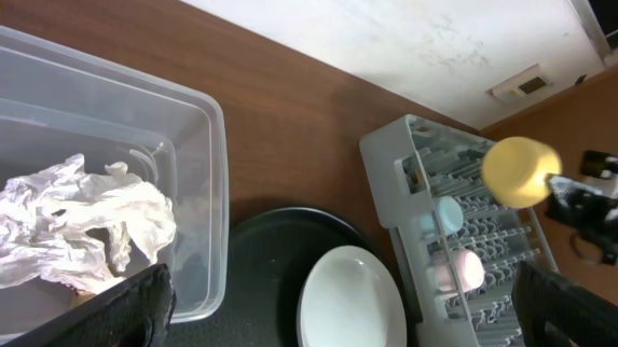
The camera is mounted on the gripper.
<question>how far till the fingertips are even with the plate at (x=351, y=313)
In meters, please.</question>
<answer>0.251 meters</answer>
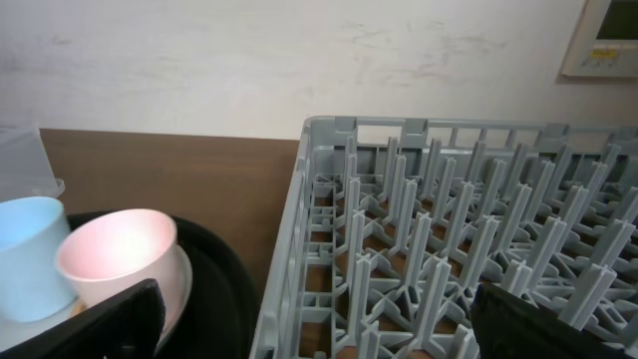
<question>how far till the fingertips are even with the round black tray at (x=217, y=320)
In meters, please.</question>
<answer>0.129 meters</answer>
